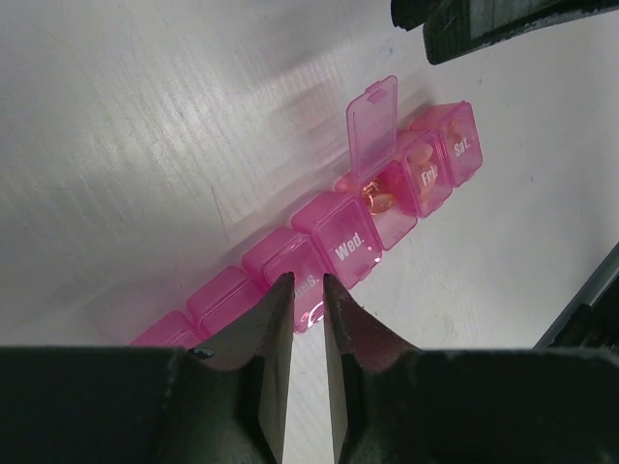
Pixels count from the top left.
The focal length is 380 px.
1. How far apart are the surface at (132, 186) and the surface at (424, 266) in real space, point to point? Report lengths in centimetres. Return JSON.
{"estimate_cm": 17.1}
2. Give me the depth of the surface at (388, 241). Report lengths in centimetres. Return JSON.
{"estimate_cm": 18.1}
3. Camera-wise, the surface at (591, 204) or the surface at (468, 276), which is closer? Return JSON.
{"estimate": "surface at (468, 276)"}
4. I'm wondering how far the surface at (468, 276) is from the surface at (388, 241). Report lengths in centimetres. Return JSON.
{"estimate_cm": 11.4}
5. Figure out whether the surface at (424, 266) or the surface at (207, 263) is nearer the camera. Return JSON.
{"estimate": "surface at (207, 263)"}
